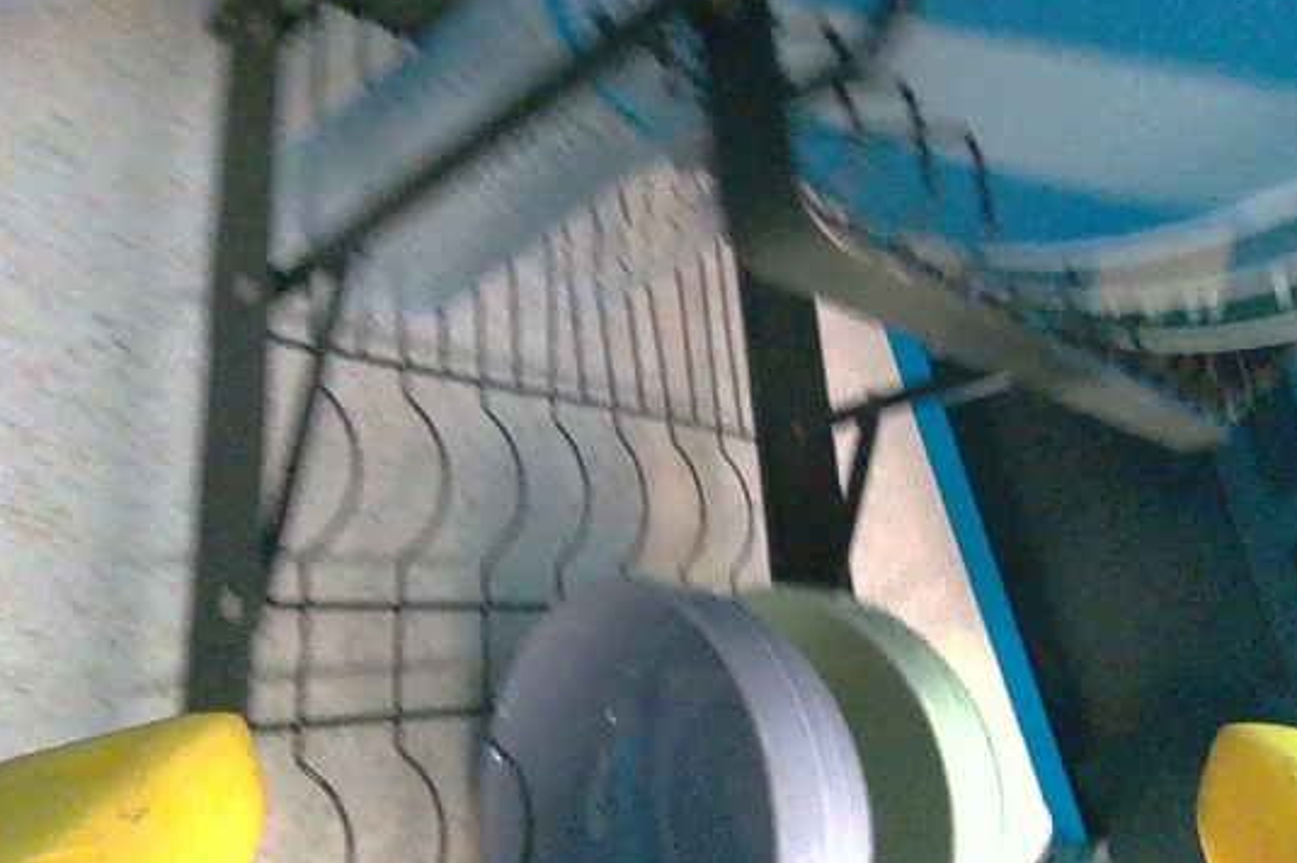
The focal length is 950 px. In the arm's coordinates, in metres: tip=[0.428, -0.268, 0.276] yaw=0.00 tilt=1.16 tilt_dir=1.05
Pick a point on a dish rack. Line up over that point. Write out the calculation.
Dish rack: pixel (612, 413)
Going straight down, the gripper lands at: (9, 827)
Offset right in the image ≈ 0.186 m
Offset up in the image ≈ 0.186 m
Image right, in the arm's axes = (cos(yaw), sin(yaw)) = (cos(0.00), sin(0.00)) = (1.000, 0.000)
Image up, in the arm's axes = (-sin(yaw), cos(yaw)) = (0.000, 1.000)
Move = offset right * image right + offset up * image up = 0.186 * (1.000, 0.000) + 0.186 * (0.000, 1.000) = (0.186, 0.186) m
New position = tip + move = (0.428, -0.268) + (0.186, 0.186) = (0.614, -0.082) m
Distance to move = sqrt(0.186^2 + 0.186^2) = 0.263 m
Lined up to begin with (within 0.02 m)? 0.263 >= 0.02, so no
